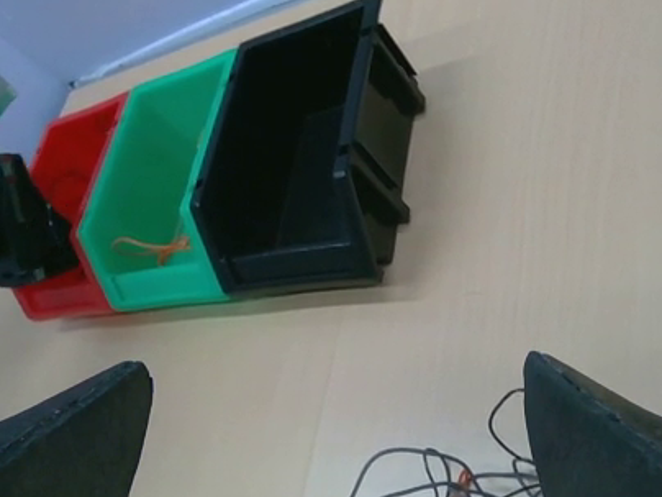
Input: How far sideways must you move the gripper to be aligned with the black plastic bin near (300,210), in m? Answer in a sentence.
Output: The side offset from the fingertips to the black plastic bin near (300,210) works out to 0.034 m left.
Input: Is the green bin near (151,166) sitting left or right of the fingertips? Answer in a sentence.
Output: To center on the green bin near (151,166), the arm must translate left.
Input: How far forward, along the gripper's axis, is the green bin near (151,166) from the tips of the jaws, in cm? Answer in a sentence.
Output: The forward offset of the green bin near (151,166) from the gripper's fingertips along the gripper's pointing direction is 33.9 cm.
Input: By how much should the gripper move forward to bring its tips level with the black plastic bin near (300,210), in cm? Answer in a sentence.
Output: In the pointing direction, the distance still to close between the jaws and the black plastic bin near (300,210) is 26.5 cm.
